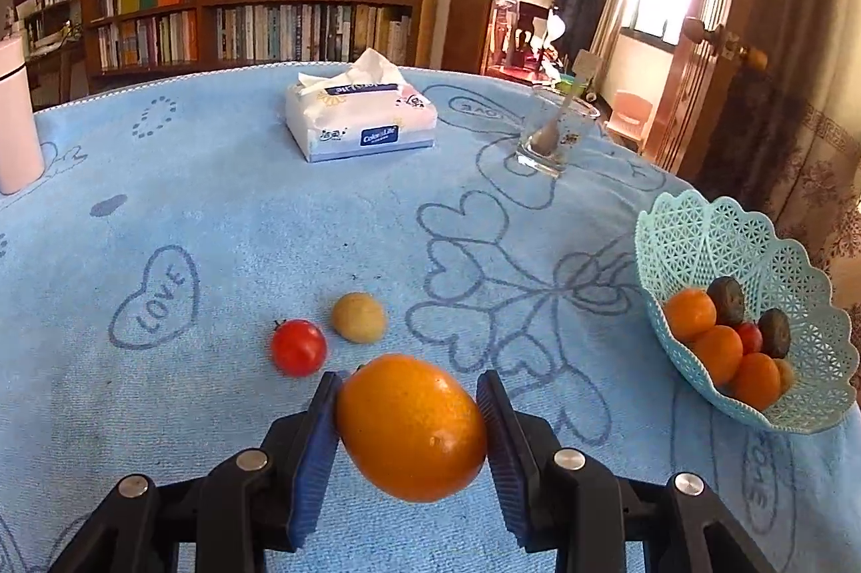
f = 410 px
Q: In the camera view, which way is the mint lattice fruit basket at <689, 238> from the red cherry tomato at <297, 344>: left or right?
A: Right.
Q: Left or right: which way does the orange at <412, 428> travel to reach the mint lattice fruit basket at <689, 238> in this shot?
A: Right.
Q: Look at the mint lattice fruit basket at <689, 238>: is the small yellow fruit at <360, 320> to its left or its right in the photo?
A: Left.
